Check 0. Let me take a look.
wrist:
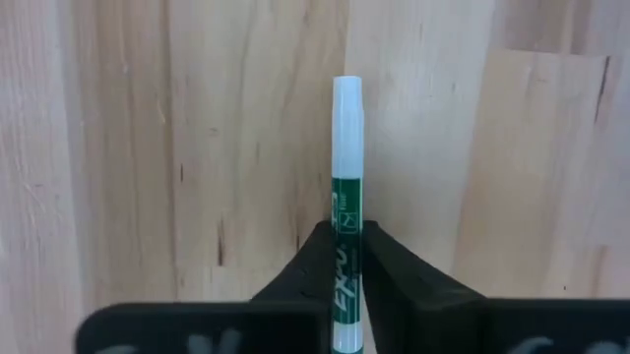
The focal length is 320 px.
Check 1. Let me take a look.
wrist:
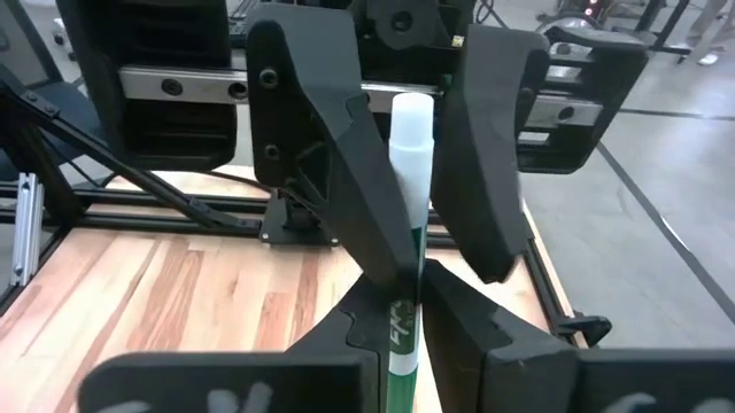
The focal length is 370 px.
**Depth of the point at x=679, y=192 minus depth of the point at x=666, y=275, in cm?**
50.2 cm

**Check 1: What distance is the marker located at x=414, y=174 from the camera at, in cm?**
7.7 cm

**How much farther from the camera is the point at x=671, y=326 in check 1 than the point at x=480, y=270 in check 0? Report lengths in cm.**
145.3 cm

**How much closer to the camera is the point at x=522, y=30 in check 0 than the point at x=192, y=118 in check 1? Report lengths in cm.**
6.1 cm

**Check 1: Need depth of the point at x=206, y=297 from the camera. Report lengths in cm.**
51.0 cm

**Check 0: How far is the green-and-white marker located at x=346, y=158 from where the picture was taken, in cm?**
8.0 cm

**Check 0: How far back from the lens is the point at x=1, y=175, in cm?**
8.0 cm

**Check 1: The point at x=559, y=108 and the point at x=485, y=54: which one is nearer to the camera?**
The point at x=485, y=54

